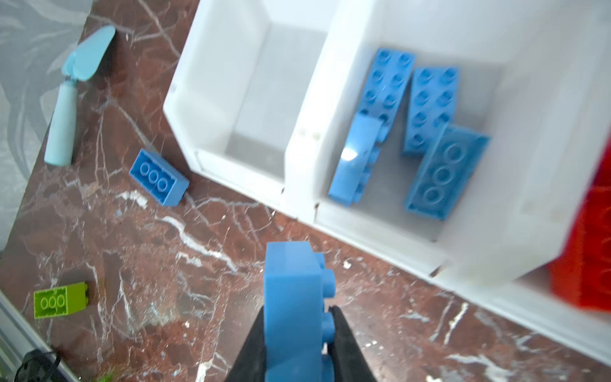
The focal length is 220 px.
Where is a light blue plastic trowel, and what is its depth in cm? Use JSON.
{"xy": [81, 64], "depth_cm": 28.4}
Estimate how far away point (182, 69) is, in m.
0.167
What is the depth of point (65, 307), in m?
0.273
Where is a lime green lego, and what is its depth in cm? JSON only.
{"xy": [60, 301], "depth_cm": 27.2}
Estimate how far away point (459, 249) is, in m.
0.138
